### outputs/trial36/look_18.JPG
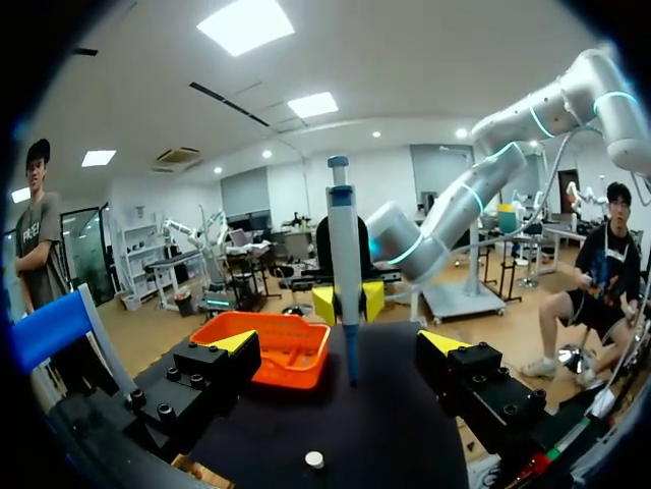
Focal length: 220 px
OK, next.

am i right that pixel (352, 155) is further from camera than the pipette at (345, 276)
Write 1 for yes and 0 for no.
1

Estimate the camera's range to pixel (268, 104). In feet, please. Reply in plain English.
Around 7.4 ft.

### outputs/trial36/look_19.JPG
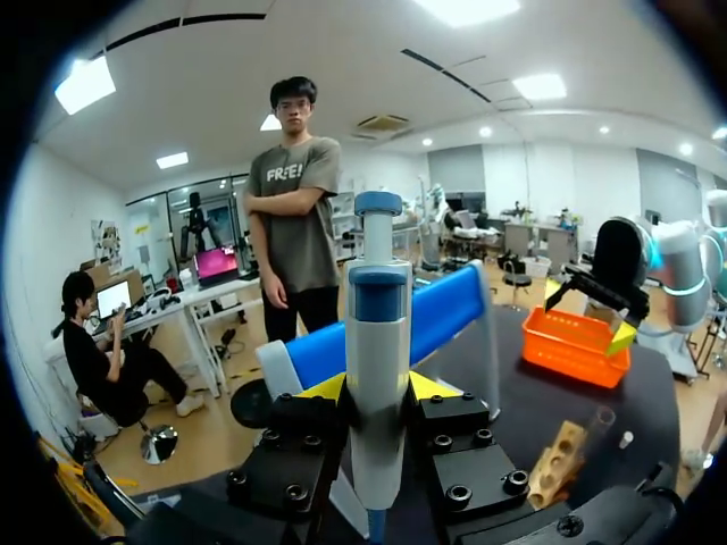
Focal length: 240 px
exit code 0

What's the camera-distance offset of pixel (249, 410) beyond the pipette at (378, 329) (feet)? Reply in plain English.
That's about 2.6 ft.

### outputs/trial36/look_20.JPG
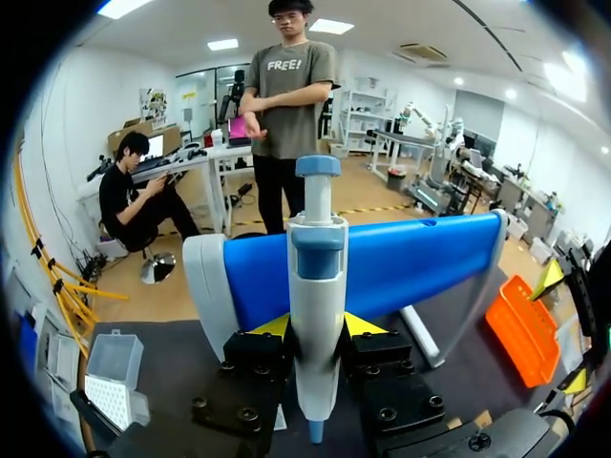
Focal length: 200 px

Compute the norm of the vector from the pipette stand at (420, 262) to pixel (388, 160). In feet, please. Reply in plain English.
About 15.0 ft.

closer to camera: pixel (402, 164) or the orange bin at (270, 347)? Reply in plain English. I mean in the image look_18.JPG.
The orange bin at (270, 347) is closest.

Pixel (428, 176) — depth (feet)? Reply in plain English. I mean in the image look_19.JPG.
Somewhere near 20.1 ft.

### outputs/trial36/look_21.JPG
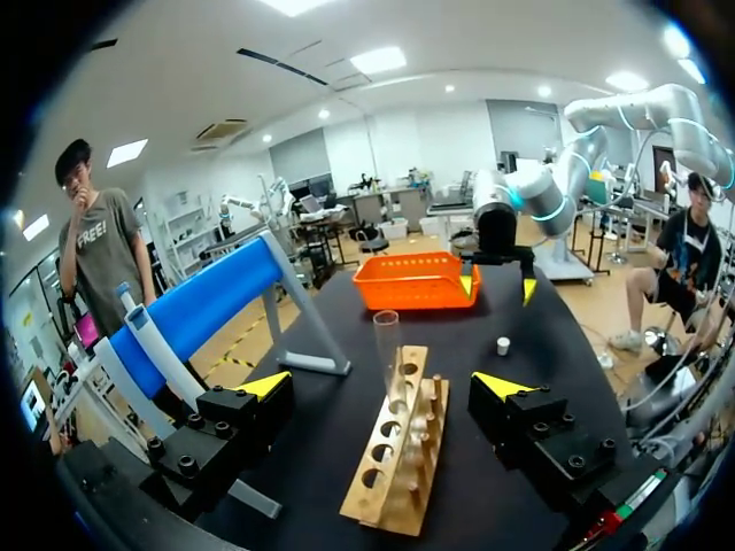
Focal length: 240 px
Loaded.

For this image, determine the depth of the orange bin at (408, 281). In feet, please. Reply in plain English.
Maybe 1.7 ft.

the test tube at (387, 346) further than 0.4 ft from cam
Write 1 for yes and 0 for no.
1

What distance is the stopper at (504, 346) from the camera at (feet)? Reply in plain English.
Its depth is about 1.2 ft.

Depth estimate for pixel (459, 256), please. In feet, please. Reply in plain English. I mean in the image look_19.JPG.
Depth: 10.3 ft.

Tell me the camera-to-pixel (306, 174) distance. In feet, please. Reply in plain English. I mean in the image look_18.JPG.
Close to 16.9 ft.

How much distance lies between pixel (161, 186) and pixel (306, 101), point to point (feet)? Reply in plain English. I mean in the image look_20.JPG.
About 3.3 ft apart.

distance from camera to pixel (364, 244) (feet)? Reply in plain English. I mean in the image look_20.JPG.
I'd estimate 0.4 ft.

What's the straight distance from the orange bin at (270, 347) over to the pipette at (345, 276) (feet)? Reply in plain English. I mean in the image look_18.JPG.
roughly 1.3 ft

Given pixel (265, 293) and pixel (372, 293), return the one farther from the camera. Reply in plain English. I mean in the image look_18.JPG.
Pixel (265, 293), I'd say.

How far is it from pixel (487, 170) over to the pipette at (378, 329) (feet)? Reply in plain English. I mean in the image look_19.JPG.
About 19.5 ft apart.

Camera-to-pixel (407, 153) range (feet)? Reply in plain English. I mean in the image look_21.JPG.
Depth: 14.9 ft.

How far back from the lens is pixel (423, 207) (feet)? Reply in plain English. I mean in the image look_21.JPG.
Somewhere near 12.0 ft.

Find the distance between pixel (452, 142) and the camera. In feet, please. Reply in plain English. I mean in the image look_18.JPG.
It's 13.5 ft away.

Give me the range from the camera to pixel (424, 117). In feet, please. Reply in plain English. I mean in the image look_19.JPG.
10.7 ft or so.

